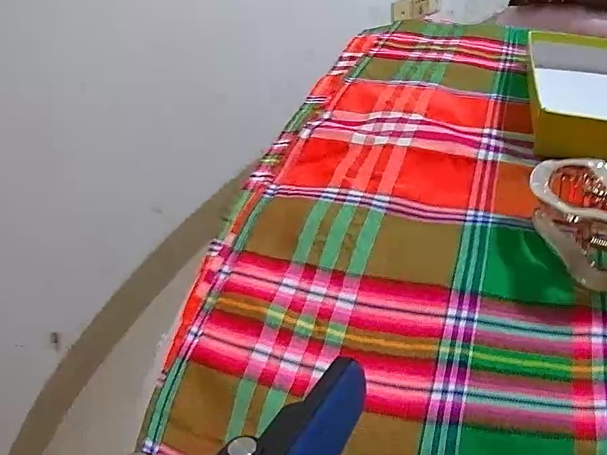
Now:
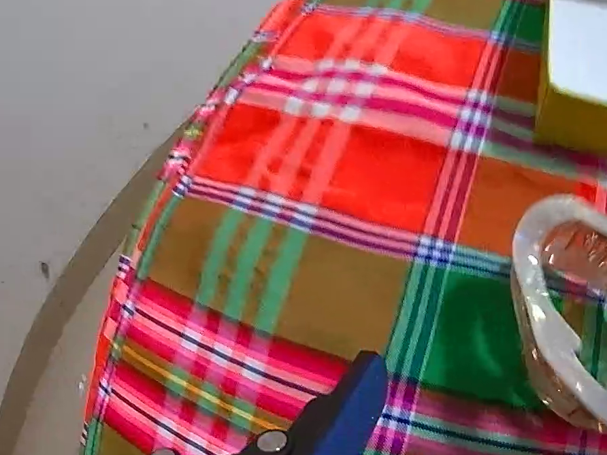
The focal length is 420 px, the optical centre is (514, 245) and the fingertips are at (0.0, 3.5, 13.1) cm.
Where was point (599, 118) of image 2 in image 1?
[580, 127]
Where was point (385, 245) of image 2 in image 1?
[442, 217]
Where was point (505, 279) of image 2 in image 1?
[531, 230]
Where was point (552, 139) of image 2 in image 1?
[547, 152]
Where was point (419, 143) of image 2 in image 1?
[456, 157]
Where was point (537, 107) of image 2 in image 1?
[533, 135]
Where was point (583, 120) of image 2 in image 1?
[569, 131]
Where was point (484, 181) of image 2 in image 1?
[505, 177]
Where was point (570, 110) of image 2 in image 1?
[559, 123]
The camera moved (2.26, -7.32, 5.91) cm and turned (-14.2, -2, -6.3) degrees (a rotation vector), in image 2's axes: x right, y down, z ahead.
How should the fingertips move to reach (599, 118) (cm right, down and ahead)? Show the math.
In image 1: (580, 127)
Lens distortion: small
Without the rotation = (580, 127) rotated by (14.2, 2, 6.3) degrees = (623, 13)
Shift in y = 13 − 118 = -105 px
Pixels from centre = 13 − 245 = -232 px
Depth = (focal length × move down − pixels from centre × move ahead) ÷ shift = (420 × (-7.32) − (-232) × 5.91) ÷ (-105) = (-3074.4 − (-1371.12)) ÷ (-105) = -1703.28 ÷ (-105) = 16.2 cm
Right of the camera ≈ 3.4 cm
Down from the camera ≈ -5.2 cm
From the fingertips = (right, down, depth) − fingertips = (3.4, -5.2, 16.2) − (0.0, 3.5, 13.1) = (3.4, -8.7, 3.1) cm
Between the fingers? no
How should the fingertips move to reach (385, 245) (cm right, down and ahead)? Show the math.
In image 1: (442, 217)
Lens distortion: small
Without the rotation = (442, 217) rotated by (14.2, 2, 6.3) degrees = (463, 102)
Shift in y = 102 − 245 = -143 px
Pixels from centre = 102 − 245 = -143 px
Depth = (focal length × move down − pixels from centre × move ahead) ÷ shift = (420 × (-7.32) − (-143) × 5.91) ÷ (-143) = (-3074.4 − (-845.13)) ÷ (-143) = -2229.27 ÷ (-143) = 15.6 cm
Right of the camera = (x − centre x) × depth ÷ focal length = (385 − 514) × 15.6 ÷ 420 = -4.8 cm
Down from the camera = (y − centre y) × depth ÷ focal length = (245 − 245) × 15.6 ÷ 420 = 0.0 cm
From the fingertips = (right, down, depth) − fingertips = (-4.8, 0.0, 15.6) − (0.0, 3.5, 13.1) = (-4.8, -3.5, 2.5) cm
Between the fingers? no
